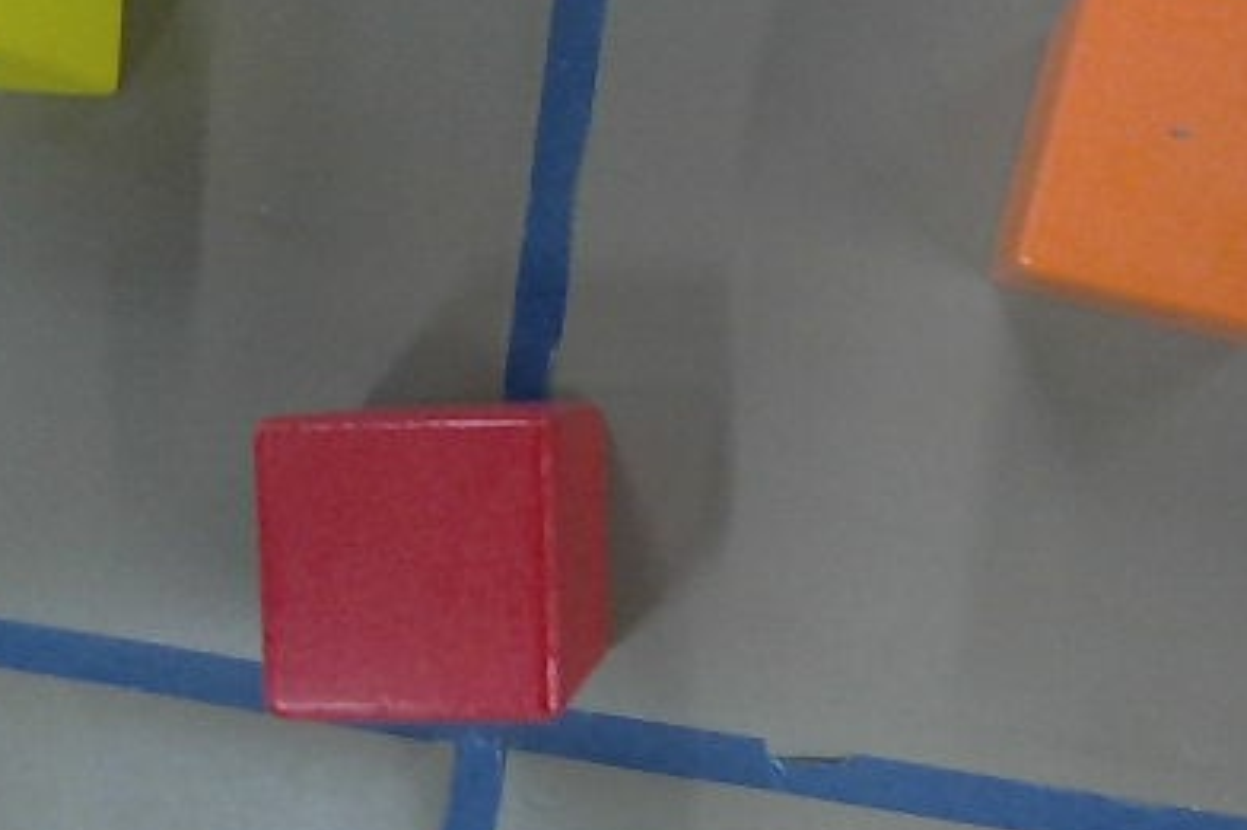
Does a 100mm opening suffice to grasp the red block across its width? Yes
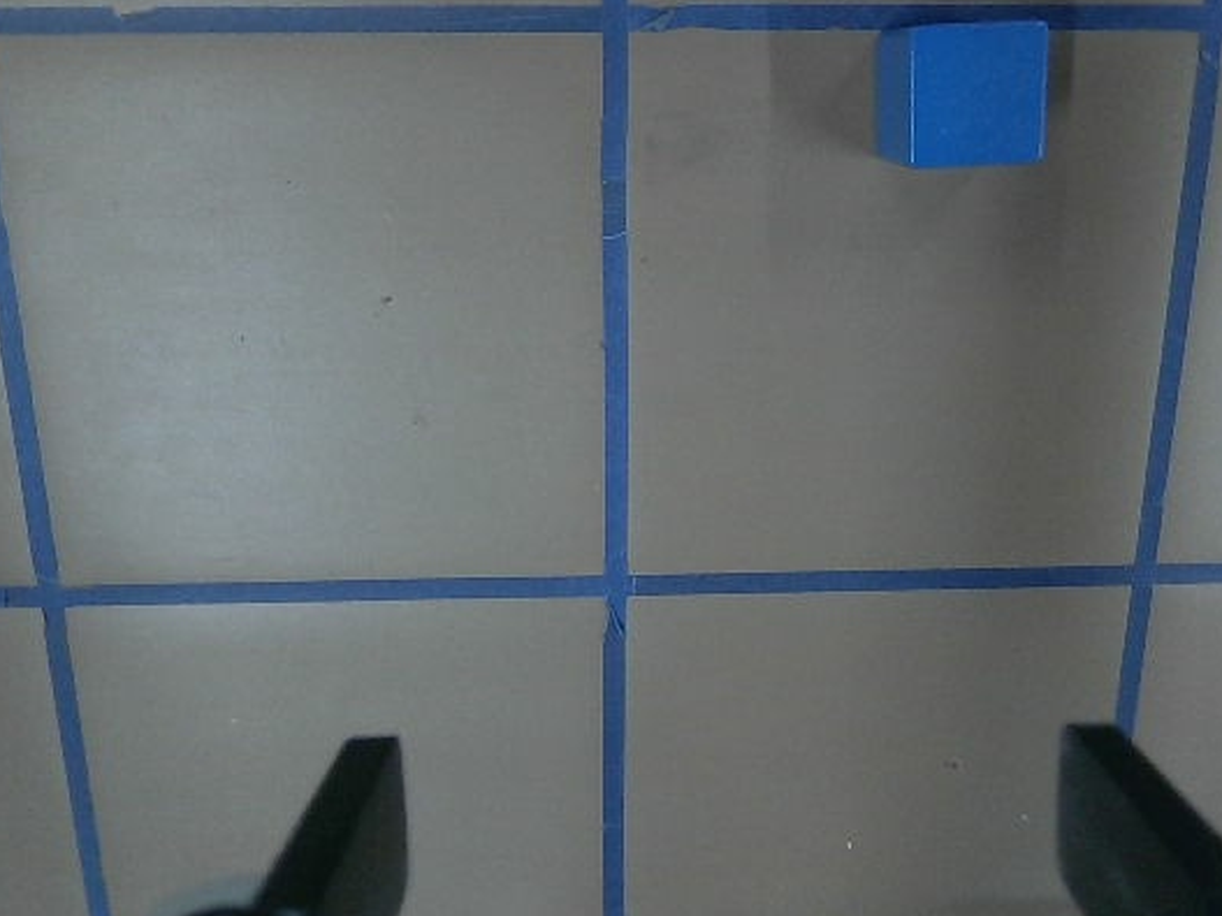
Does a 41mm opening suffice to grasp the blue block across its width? No
